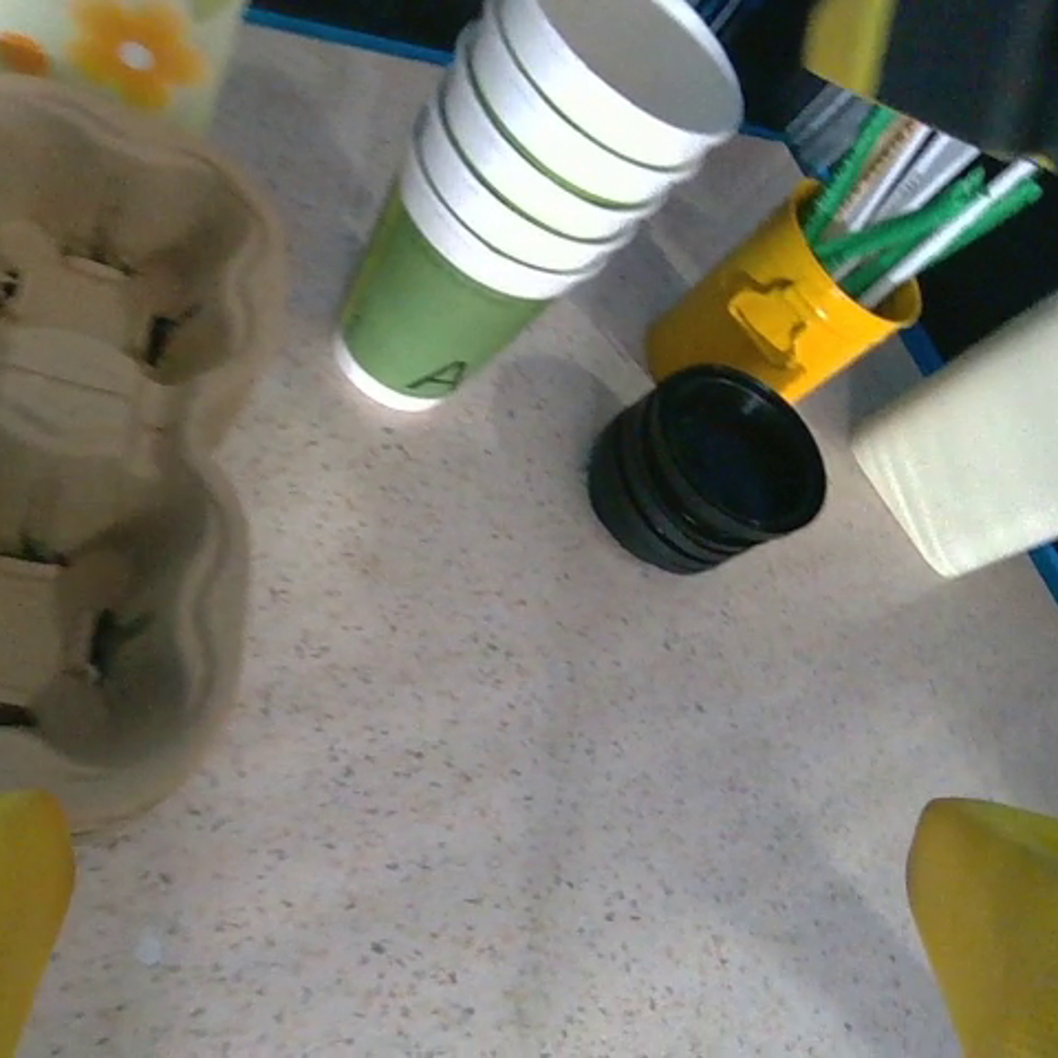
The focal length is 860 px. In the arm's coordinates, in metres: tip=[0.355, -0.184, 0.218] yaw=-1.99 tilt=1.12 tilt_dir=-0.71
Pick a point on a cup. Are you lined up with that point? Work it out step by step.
Cup: pixel (770, 314)
Going straight down, the gripper lands at: (125, 975)
Offset right in the image ≈ 0.227 m
Offset up in the image ≈ 0.303 m
Image right, in the arm's axes = (cos(yaw), sin(yaw)) = (cos(-1.99), sin(-1.99)) = (-0.407, -0.913)
Image up, in the arm's axes = (-sin(yaw), cos(yaw)) = (0.913, -0.407)
Move = offset right × image right + offset up × image up = 0.227 × (-0.407, -0.913) + 0.303 × (0.913, -0.407) = (0.184, -0.331) m
New position = tip + move = (0.355, -0.184) + (0.184, -0.331) = (0.539, -0.515) m
Distance to move = √(0.184² + (-0.331)²) = 0.379 m
Lined up (within 0.02 m)? 0.379 ≥ 0.02, so no
